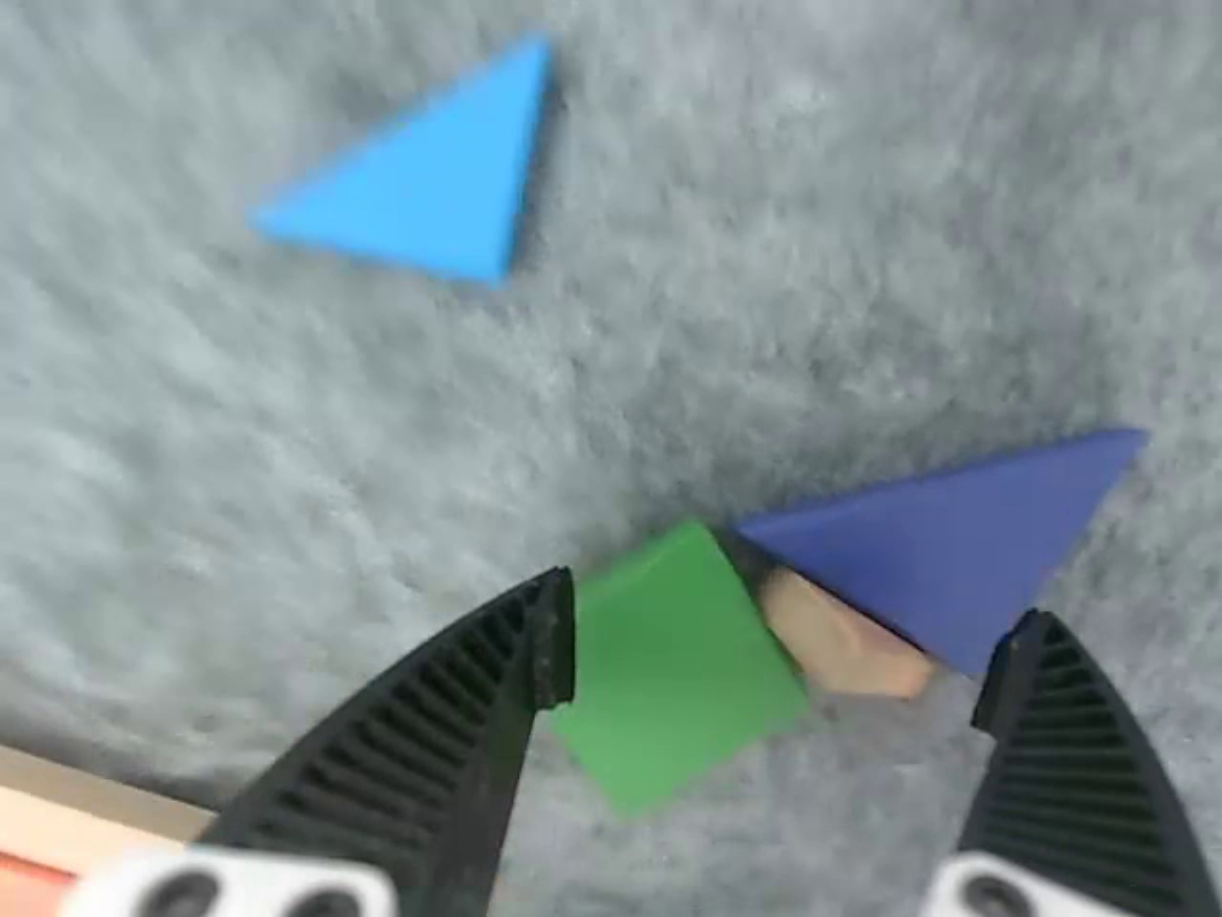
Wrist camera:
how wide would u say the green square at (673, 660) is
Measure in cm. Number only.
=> 3.6
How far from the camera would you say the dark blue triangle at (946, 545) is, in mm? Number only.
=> 137
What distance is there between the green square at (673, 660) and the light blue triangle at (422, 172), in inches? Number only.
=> 3.1
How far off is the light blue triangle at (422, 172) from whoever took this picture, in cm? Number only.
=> 11.8
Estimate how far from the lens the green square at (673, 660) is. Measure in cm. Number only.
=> 13.3
